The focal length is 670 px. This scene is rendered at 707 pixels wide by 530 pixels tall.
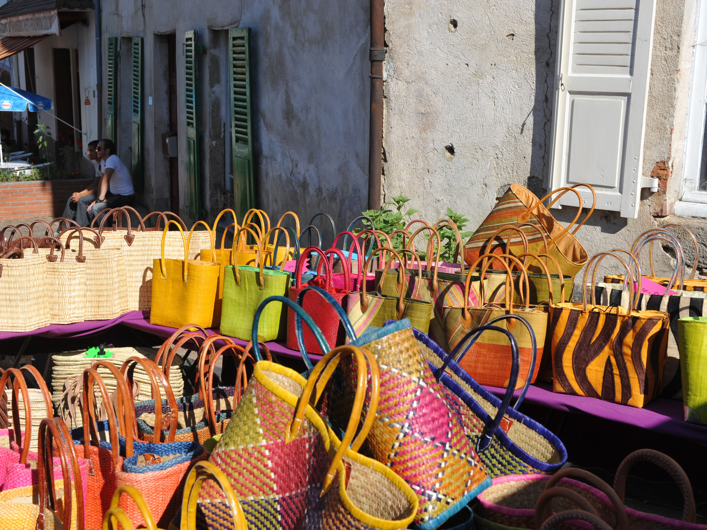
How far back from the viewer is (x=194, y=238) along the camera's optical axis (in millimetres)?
3783

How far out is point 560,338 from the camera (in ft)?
8.15

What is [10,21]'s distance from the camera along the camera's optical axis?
1383 centimetres

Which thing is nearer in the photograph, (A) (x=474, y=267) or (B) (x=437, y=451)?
(B) (x=437, y=451)

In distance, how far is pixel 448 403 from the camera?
189 cm

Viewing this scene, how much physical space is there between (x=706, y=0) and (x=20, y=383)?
12.7 feet

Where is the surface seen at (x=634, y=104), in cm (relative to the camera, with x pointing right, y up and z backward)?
(162, 93, -387)

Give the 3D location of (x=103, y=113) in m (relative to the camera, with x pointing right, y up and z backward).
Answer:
(-4.60, 2.79, -12.21)

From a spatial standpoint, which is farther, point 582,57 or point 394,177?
point 394,177

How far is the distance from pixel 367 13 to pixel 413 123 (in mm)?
956

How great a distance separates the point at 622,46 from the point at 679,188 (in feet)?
2.92

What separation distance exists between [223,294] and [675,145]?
2.67 meters

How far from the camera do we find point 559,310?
2493mm

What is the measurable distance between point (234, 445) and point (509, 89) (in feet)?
11.4

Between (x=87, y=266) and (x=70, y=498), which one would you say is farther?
(x=87, y=266)

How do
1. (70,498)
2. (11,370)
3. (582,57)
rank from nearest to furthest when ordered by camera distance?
(70,498) < (11,370) < (582,57)

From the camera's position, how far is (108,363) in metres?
2.01

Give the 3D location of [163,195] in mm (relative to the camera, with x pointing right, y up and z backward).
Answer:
(-2906, 1069, -10135)

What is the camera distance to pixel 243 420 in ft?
5.47

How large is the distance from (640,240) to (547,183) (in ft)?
2.19

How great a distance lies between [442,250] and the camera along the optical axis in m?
4.33

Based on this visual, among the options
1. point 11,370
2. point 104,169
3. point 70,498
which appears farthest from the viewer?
point 104,169

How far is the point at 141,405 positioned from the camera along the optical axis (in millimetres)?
2431
